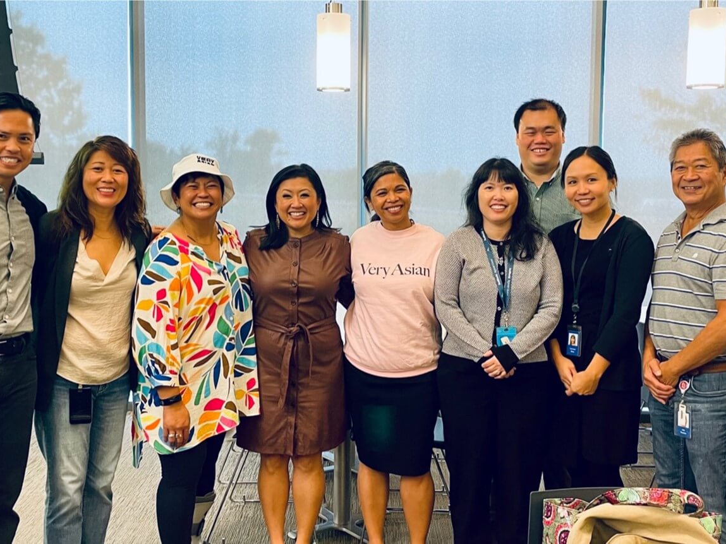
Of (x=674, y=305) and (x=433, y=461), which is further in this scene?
(x=433, y=461)

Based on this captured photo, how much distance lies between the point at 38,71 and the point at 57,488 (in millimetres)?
3695

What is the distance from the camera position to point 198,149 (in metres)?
5.05

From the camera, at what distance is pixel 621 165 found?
193 inches

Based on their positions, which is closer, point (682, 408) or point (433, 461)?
point (682, 408)

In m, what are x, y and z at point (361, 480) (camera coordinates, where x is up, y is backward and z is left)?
(-0.82, -2.60, 0.00)

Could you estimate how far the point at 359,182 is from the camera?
5.04m

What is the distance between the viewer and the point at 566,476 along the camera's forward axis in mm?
2417

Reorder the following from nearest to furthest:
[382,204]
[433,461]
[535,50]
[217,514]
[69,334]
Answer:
[69,334], [382,204], [217,514], [433,461], [535,50]

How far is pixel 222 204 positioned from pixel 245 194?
2.76 meters

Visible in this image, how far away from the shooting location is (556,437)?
7.79 ft

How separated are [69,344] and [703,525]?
6.01 ft

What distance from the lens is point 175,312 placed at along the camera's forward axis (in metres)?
2.18

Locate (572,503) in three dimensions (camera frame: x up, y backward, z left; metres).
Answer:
(-0.54, -1.55, -0.49)

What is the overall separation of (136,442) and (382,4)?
3.74 metres

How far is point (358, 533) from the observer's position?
2.91 metres

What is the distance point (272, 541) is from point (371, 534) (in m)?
0.39

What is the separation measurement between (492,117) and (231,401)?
3.38 m

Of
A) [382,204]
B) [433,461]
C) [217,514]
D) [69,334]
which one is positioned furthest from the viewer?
[433,461]

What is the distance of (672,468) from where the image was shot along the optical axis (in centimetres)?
224

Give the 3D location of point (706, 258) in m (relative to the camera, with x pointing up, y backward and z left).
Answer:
(0.04, -2.06, -1.08)

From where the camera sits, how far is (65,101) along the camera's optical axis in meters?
4.88

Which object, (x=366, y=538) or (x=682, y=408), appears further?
(x=366, y=538)
